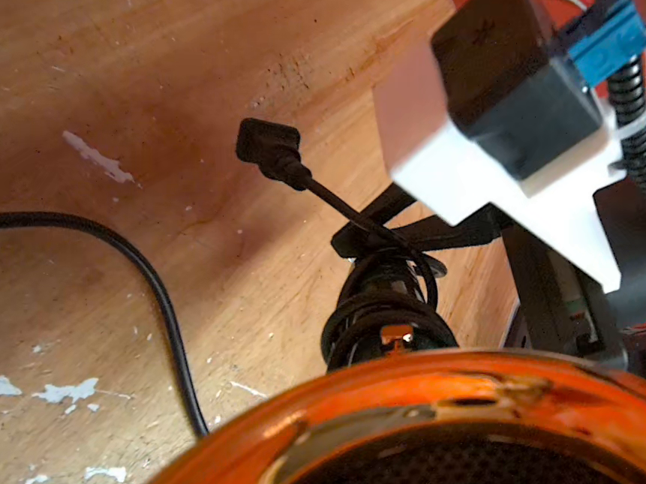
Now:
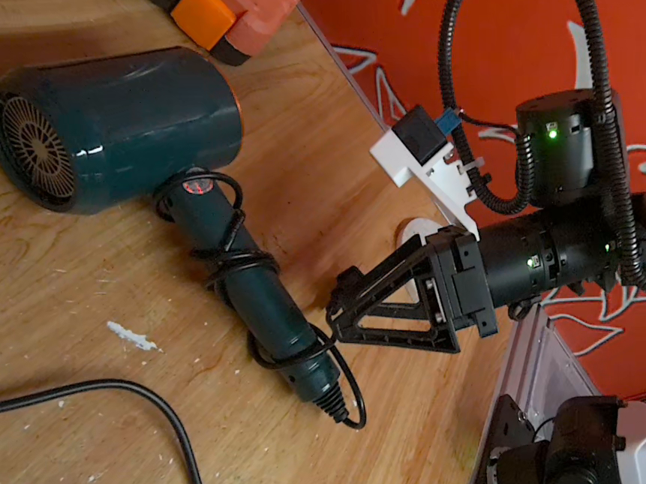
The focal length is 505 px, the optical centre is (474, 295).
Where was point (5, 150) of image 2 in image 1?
out of view
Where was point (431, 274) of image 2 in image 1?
moved
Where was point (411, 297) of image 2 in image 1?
hidden
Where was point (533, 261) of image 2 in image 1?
moved
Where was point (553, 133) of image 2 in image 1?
moved
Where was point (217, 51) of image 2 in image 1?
out of view
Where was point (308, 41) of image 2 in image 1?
out of view
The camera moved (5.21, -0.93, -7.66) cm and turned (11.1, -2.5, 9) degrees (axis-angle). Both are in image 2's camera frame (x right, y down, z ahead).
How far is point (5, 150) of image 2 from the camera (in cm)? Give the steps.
Match in image 1: out of view, so can't triangulate
Estimated depth ≈ 27.1 cm
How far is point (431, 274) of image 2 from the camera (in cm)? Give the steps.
Match in image 1: it moved, so can't triangulate
Estimated depth ≈ 34.3 cm
